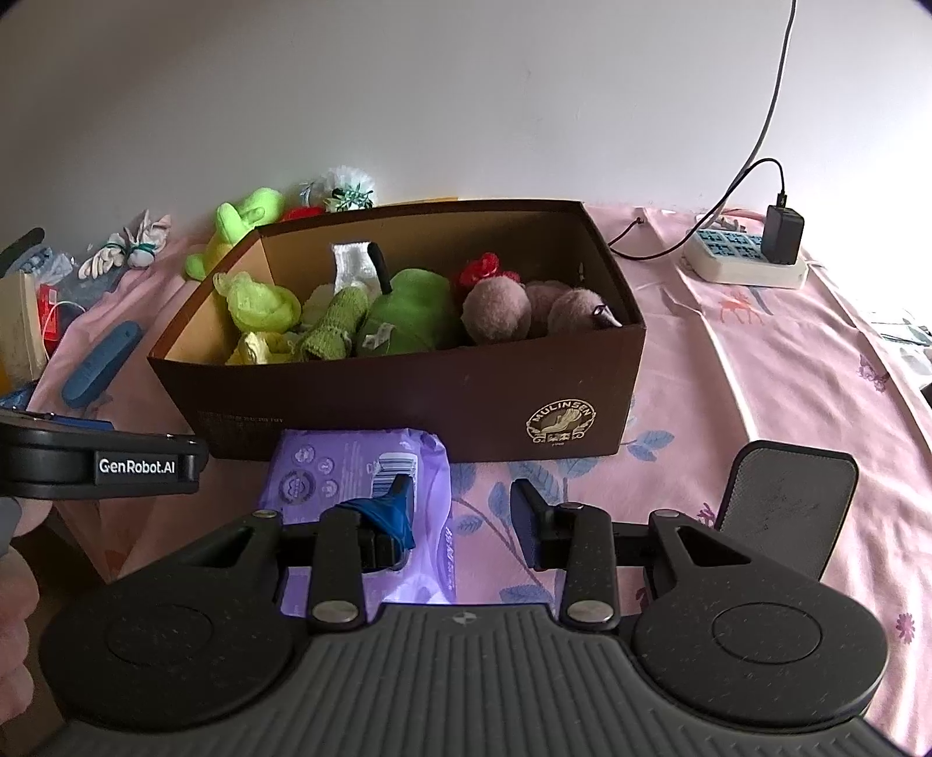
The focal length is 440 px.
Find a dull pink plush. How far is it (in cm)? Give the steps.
Position in the image: (496, 308)
Endpoints: (462, 313), (530, 305)
Size in pixels = √((530 - 462)² + (313 - 305)²) = 68 px
Real size ≈ 3.9 cm
Depth = focal length · real size / size in pixels = 440 · 3.9 / 68 = 25.2 cm
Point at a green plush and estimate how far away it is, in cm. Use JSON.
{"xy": [328, 340], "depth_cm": 26.6}
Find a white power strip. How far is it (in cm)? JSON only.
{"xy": [720, 256], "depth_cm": 43.3}
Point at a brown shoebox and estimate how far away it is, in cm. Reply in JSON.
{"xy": [545, 398], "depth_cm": 24.3}
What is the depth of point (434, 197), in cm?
64.4
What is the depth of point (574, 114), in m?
0.537
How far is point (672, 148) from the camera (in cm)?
55.1
